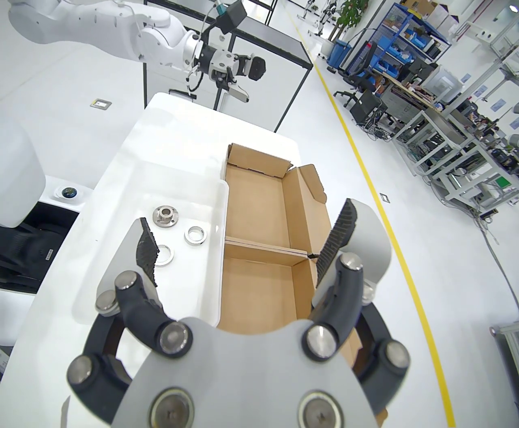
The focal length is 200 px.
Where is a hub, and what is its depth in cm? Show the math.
Position in the image: (165, 215)
Endpoints: (165, 205), (165, 227)
Apparent span = 227 - 205 = 22 px
True span: about 5.1 cm
Depth = focal length * true span / apparent span = 200 * 5.1 / 22 = 46.4 cm
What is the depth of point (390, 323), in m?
1.328
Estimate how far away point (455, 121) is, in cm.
307.1
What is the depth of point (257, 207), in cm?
56.9
